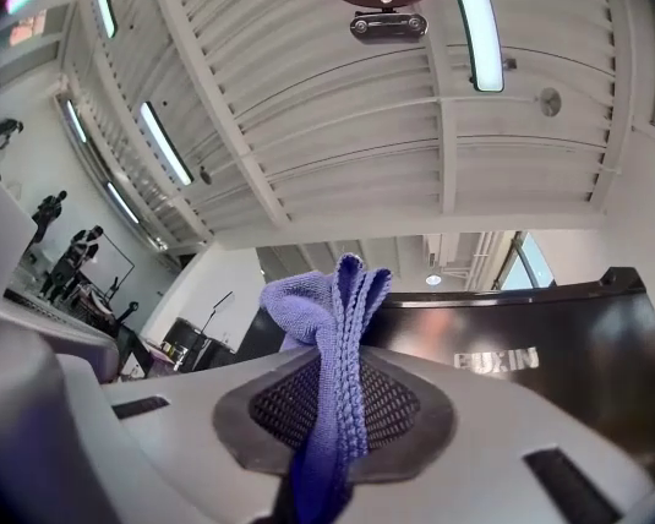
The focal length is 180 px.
Of the two, the spot at x=246, y=294 and the spot at x=298, y=168, which is closest to the camera? Tell me briefly.
That would be the spot at x=298, y=168.
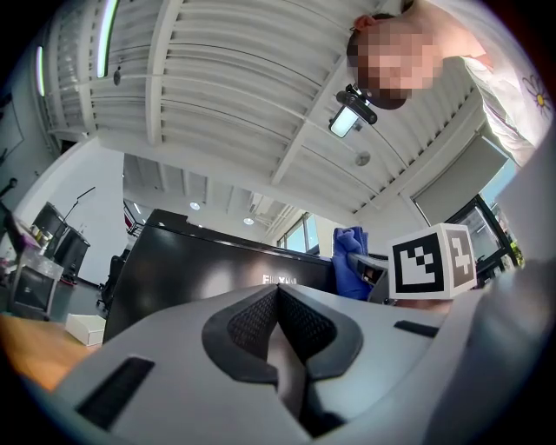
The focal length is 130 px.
Of the two, the spot at x=214, y=244 and the spot at x=281, y=258, which is closest to the camera? Tell me briefly.
That would be the spot at x=214, y=244.
